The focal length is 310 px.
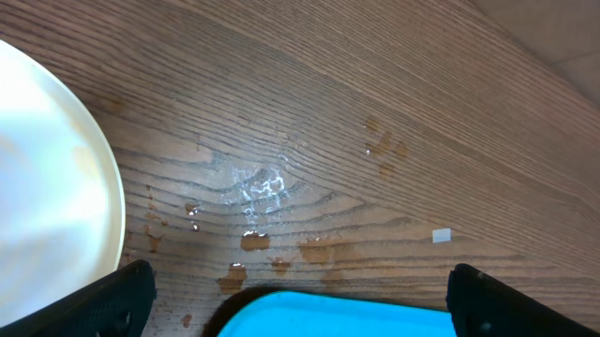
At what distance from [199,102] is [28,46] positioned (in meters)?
0.093

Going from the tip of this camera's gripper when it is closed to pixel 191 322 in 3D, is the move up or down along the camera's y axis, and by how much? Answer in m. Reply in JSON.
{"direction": "down", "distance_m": 0.065}

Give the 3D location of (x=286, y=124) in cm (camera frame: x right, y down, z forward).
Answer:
(-1.1, -3.5, 23.2)

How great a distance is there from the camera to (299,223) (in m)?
0.232

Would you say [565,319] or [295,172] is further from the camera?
[295,172]

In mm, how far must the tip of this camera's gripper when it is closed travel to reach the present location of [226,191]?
126

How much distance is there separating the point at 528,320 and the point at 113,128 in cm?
20.8

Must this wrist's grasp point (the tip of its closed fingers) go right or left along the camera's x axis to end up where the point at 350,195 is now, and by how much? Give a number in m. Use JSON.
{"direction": "right", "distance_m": 0.041}

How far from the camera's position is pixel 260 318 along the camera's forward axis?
21.0cm

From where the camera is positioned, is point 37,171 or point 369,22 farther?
point 369,22

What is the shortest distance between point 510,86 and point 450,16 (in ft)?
0.393

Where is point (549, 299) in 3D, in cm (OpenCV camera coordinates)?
(30.9, 16.1, 37.4)

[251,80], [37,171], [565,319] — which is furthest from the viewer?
[251,80]

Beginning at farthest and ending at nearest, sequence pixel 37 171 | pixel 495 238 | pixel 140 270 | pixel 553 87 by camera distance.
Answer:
pixel 553 87, pixel 495 238, pixel 37 171, pixel 140 270

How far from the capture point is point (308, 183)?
23.7cm

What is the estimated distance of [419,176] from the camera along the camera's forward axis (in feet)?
0.948

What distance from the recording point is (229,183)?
210 mm

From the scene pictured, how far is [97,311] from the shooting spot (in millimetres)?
70

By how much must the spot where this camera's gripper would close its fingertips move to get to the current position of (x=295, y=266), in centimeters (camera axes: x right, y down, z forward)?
(-0.3, 3.9, 13.3)

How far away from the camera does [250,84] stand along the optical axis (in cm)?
22.2

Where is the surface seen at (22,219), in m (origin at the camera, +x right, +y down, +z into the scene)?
(-0.145, 0.026, 0.157)

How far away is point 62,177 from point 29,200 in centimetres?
1.9

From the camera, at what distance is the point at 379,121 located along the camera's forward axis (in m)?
0.272

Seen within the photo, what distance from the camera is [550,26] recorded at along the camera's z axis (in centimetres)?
34.4

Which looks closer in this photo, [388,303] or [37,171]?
[37,171]

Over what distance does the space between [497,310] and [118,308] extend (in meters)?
0.094

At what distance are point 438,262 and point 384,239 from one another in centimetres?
7.2
